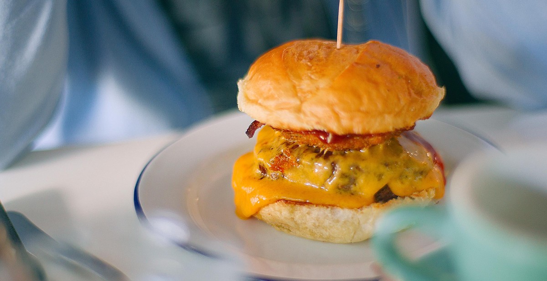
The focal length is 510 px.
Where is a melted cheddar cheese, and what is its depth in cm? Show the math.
Position in the image: (330, 174)
Edges: (232, 179), (442, 169)
Apparent size = sqrt((442 - 232)**2 + (179 - 169)**2) = 210 px
Real size ~ 11.5 cm
Distance from the camera = focal length * real size / apparent size = 510 * 11.5 / 210 = 27.9 cm
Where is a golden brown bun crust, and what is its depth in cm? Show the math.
Position in the image: (339, 87)
Edges: (239, 86), (442, 89)
Apparent size = sqrt((442 - 239)**2 + (89 - 86)**2) = 203 px
Real size ~ 10.6 cm
Distance from the camera = focal length * real size / apparent size = 510 * 10.6 / 203 = 26.6 cm
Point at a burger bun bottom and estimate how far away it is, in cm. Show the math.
Position in the image: (333, 218)
Edges: (257, 218), (433, 200)
Apparent size = sqrt((433 - 257)**2 + (218 - 200)**2) = 177 px
Real size ~ 9.5 cm
Distance from the camera = focal length * real size / apparent size = 510 * 9.5 / 177 = 27.4 cm
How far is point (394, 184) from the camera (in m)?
0.28
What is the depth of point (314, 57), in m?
0.28
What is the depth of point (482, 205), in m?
0.17
